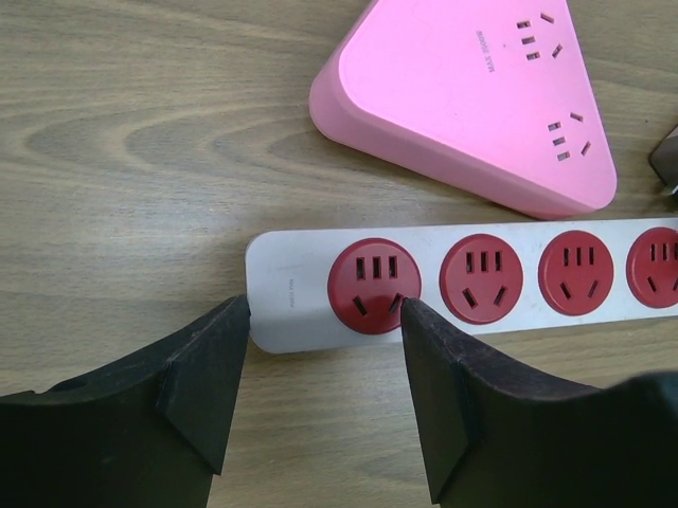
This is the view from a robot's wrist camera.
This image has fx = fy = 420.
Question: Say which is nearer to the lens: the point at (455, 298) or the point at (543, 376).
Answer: point at (543, 376)

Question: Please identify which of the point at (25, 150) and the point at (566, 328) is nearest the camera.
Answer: point at (25, 150)

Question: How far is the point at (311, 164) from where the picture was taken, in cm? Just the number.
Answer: 18.1

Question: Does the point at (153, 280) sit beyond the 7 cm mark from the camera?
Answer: yes

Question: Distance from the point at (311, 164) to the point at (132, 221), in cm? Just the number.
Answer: 7.7

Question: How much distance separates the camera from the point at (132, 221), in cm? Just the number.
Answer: 16.6

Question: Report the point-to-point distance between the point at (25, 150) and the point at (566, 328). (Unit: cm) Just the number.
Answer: 25.4

